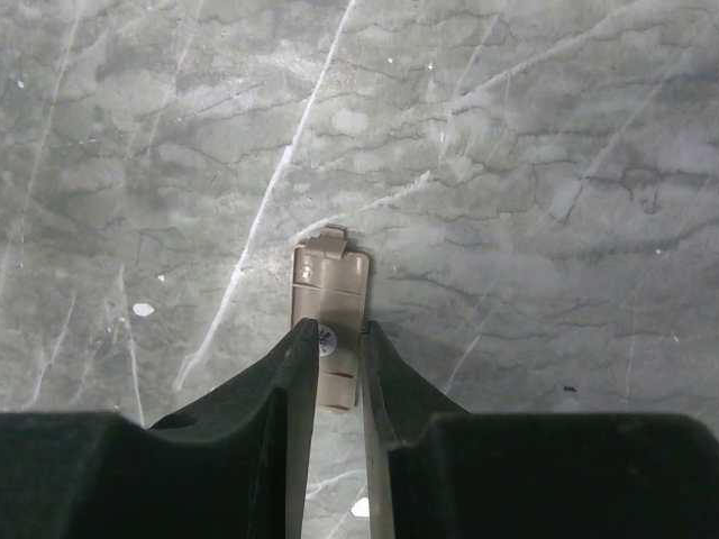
distance from the surface at 503,285 to the surface at 41,29 (centimetres): 16.0
depth to the surface at 41,29 (centimetres): 14.7
farther object (the surface at 427,386 | the surface at 503,285): surface at 503,285
the surface at 400,350 distance from viewpoint (centimetres): 15.3
